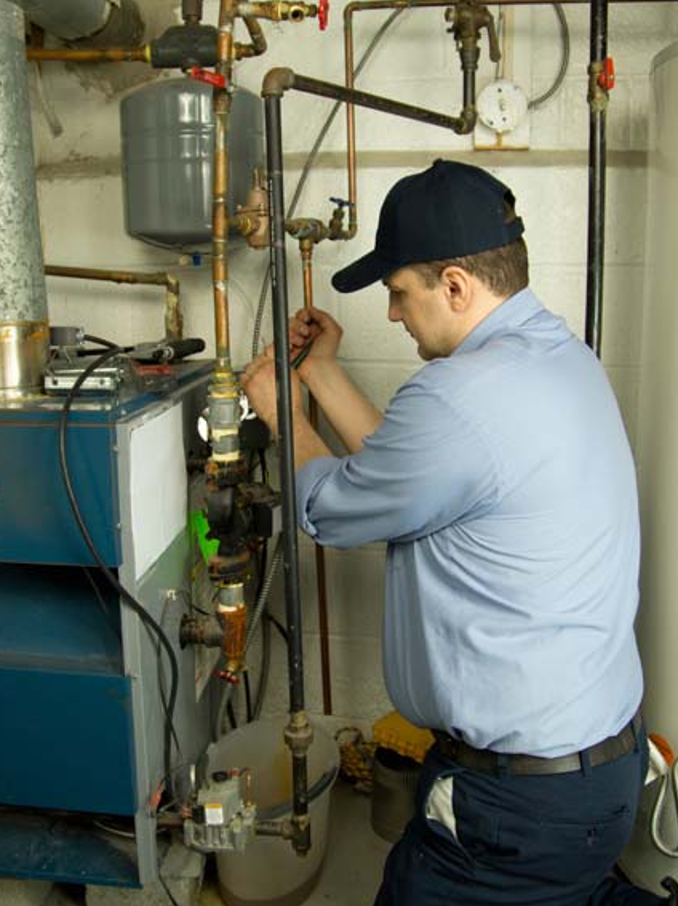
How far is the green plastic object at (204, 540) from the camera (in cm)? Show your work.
Edge pixels: (191, 513), (213, 558)
Real size ≈ 9.4 cm
Size in the image = √((213 - 191)² + (558 - 513)²) = 50 px
Focal length ≈ 790 px
Distance from the camera = focal length × real size / size in the image = 790 × 9.4 / 50 = 148.5 cm
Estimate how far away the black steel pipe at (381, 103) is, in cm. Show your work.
Edge pixels: (291, 83), (472, 126)
Real size ≈ 30.0 cm
Size in the image = √((472 - 291)² + (126 - 83)²) = 186 px
Distance from the camera = focal length × real size / size in the image = 790 × 30.0 / 186 = 127.4 cm
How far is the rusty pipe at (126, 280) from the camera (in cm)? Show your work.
Edge pixels: (44, 264), (182, 336)
Real size ≈ 34.5 cm
Size in the image = √((182 - 44)² + (336 - 264)²) = 156 px
Distance from the camera = focal length × real size / size in the image = 790 × 34.5 / 156 = 174.7 cm
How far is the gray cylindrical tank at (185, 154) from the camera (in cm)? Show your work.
Edge pixels: (185, 77), (185, 251)
Real size ≈ 34.7 cm
Size in the image = 251 - 77 = 174 px
Distance from the camera = focal length × real size / size in the image = 790 × 34.7 / 174 = 157.5 cm
